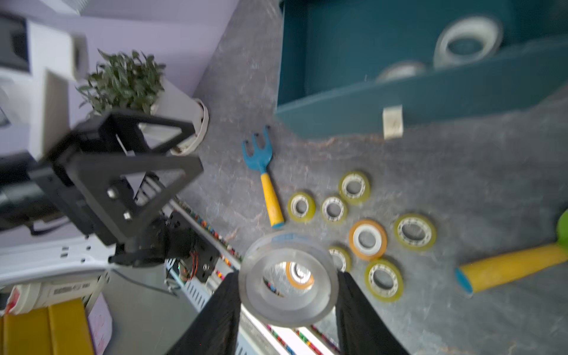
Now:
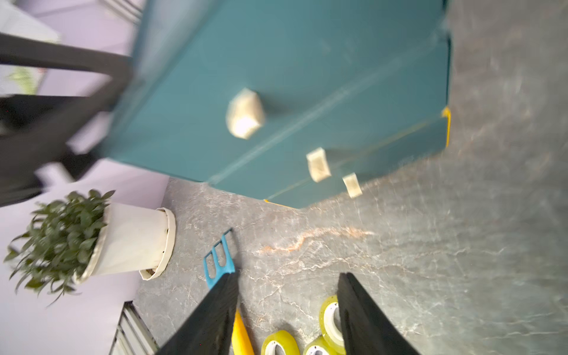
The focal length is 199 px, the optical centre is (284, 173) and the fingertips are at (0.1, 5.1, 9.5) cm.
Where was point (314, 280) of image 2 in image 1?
[336, 166]
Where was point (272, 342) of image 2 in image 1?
[298, 195]
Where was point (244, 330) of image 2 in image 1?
[272, 190]
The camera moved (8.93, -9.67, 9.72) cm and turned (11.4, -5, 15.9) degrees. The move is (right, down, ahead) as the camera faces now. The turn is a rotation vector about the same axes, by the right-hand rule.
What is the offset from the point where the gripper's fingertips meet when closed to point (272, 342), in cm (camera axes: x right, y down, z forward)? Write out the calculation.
Match in image 1: (298, 195)
Lens distortion: small, but non-square pixels can throw off triangulation
Estimated depth ~ 24.4 cm
Right of the camera ~ -1.5 cm
Down from the camera ~ 19.4 cm
Offset = (right, down, depth) - fingertips = (-1.5, 19.4, 24.4) - (0.1, 5.1, 9.5) = (-1.6, 14.3, 14.9) cm
Would the fingertips close on that exact spot? no
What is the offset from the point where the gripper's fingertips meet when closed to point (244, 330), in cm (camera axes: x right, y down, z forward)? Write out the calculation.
Match in image 1: (272, 190)
Lens distortion: small, but non-square pixels can throw off triangulation
Estimated depth ~ 27.9 cm
Right of the camera ~ -5.7 cm
Down from the camera ~ 20.6 cm
Offset = (right, down, depth) - fingertips = (-5.7, 20.6, 27.9) - (0.1, 5.1, 9.5) = (-5.8, 15.5, 18.4) cm
Would the fingertips close on that exact spot? no
